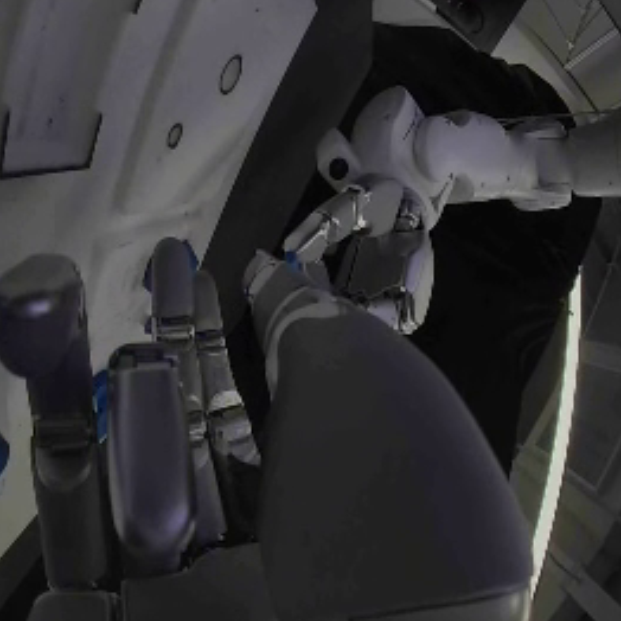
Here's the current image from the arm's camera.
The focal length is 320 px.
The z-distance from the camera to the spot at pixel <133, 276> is 20.3 centimetres.
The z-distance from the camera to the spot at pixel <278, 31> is 21.2 centimetres.
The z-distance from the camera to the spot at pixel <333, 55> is 36.3 centimetres.
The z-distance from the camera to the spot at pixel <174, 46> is 12.5 centimetres.
